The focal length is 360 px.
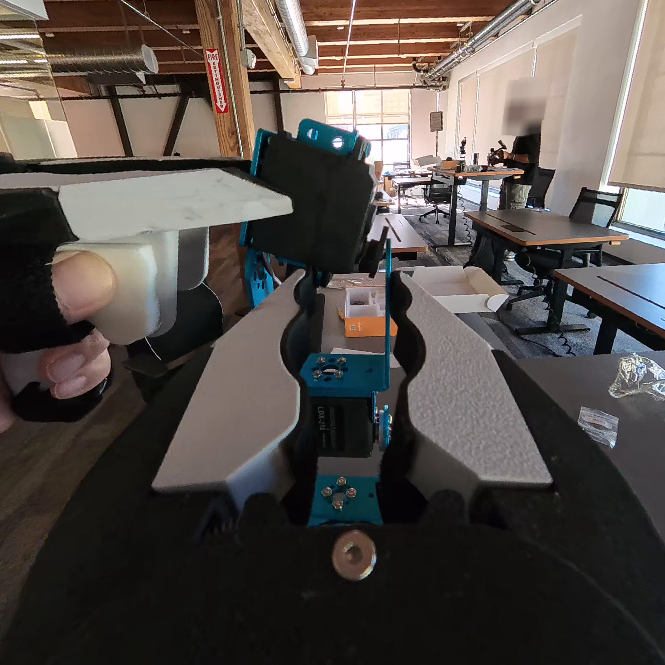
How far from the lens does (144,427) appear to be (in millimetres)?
78

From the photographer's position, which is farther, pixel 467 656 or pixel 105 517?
pixel 105 517

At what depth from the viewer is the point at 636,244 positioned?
372.9 centimetres

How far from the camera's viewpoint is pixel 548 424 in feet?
0.235

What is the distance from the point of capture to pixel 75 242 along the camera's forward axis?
11.9cm

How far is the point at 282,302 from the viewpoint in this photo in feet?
0.370

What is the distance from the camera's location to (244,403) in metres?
0.081

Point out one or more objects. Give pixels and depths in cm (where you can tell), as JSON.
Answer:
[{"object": "orange box", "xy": [365, 319], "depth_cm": 137.5}, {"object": "small bag", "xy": [599, 424], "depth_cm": 43.5}, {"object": "white carton", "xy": [456, 287]}, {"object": "black servo", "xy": [316, 198], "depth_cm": 12.4}]

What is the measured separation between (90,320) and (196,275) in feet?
0.170

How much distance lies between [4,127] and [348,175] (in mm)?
3684

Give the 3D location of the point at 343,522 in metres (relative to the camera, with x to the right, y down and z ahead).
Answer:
(0.009, 0.111, 0.226)

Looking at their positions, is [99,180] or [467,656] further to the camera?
[99,180]

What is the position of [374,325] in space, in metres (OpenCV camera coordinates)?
(0.170, -0.037, 1.385)

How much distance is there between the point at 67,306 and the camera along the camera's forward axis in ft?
0.389

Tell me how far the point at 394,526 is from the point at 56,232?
116 millimetres

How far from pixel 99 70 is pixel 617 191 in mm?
6965

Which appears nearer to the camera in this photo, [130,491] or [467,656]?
[467,656]

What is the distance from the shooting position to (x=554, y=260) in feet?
8.260
